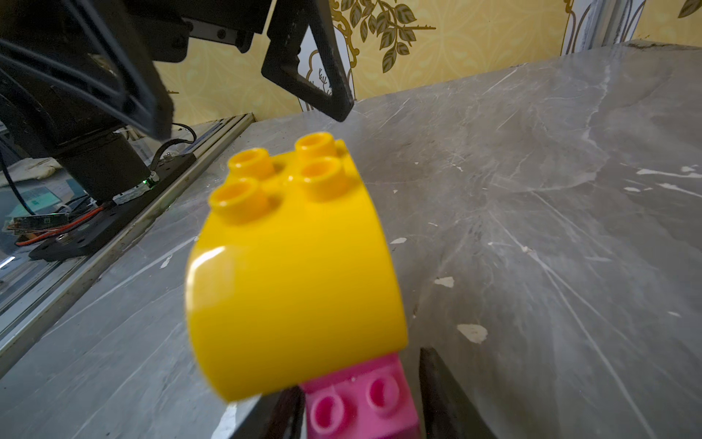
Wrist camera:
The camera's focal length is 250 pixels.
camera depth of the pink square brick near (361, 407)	2.5 inches
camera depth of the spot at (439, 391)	2.9 inches
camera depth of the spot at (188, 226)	9.0 inches
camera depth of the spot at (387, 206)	7.6 inches
